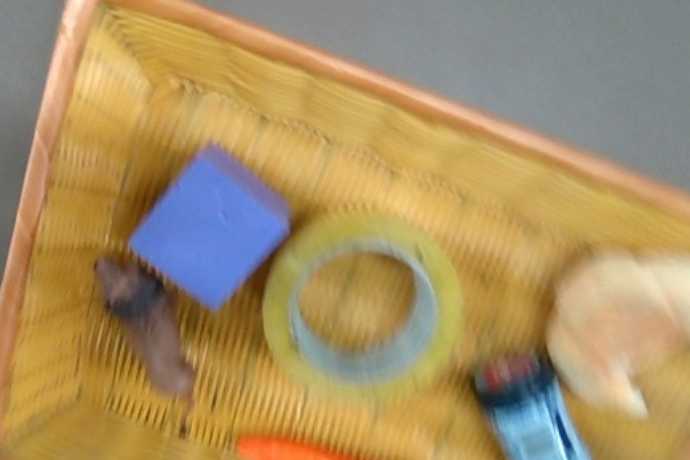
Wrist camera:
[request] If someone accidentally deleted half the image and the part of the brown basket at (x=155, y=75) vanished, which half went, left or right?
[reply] Left
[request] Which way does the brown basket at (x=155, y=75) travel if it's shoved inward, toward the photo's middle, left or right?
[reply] Right
